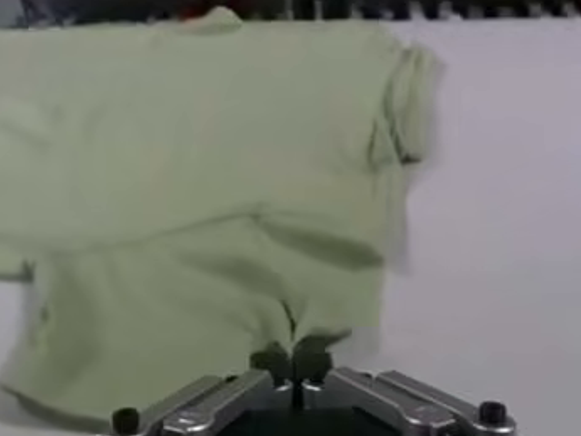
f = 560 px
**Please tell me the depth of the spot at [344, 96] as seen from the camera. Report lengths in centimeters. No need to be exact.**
47 centimeters

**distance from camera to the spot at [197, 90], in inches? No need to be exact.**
20 inches

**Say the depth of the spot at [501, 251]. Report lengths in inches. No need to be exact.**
12 inches

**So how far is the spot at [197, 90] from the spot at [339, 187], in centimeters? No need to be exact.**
21 centimeters

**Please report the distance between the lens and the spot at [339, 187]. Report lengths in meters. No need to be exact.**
0.36 meters

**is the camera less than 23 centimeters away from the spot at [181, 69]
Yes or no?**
no

